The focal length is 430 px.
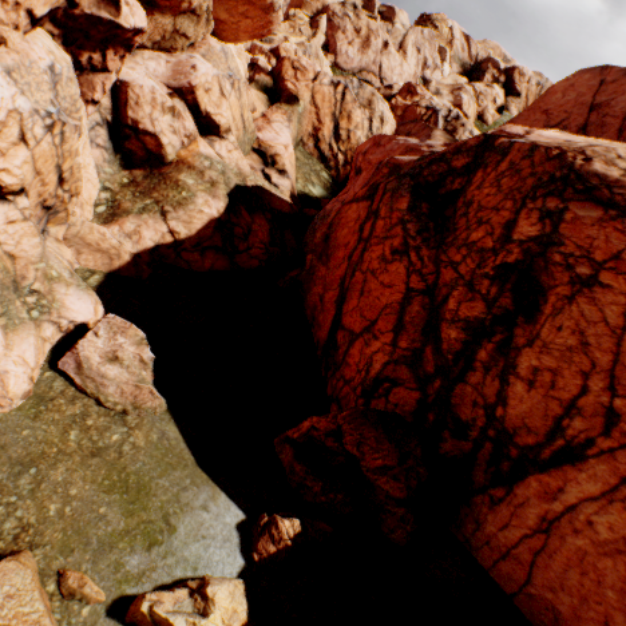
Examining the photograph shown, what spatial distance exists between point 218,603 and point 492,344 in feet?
32.0

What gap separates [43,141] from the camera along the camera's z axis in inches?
498

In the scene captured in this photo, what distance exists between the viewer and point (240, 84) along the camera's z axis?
83.1ft

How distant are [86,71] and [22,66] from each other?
667 centimetres

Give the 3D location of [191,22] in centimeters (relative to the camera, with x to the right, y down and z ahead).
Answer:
(-659, -1591, 2292)

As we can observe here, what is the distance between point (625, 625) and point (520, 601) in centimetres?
237

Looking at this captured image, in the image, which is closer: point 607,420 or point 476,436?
point 607,420

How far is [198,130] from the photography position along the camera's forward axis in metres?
23.8

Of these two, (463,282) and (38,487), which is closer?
(38,487)

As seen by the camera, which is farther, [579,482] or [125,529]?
[579,482]

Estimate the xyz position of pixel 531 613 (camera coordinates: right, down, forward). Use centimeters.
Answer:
(586, 801, 1166)

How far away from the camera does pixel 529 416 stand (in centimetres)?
1262

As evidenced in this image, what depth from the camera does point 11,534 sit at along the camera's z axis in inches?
370

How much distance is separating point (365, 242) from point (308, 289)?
16.5 feet

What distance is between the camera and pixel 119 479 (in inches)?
444

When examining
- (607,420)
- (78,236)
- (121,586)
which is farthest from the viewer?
(78,236)

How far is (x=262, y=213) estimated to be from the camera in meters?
24.8

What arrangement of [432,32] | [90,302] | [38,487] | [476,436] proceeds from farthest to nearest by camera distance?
[432,32] → [90,302] → [476,436] → [38,487]

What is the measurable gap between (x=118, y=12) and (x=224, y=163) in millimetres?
9249

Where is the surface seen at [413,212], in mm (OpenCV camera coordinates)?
(3678, -3701, 15425)

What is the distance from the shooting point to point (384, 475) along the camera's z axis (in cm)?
1267

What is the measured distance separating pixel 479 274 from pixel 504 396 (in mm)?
3694

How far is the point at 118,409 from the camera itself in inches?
506
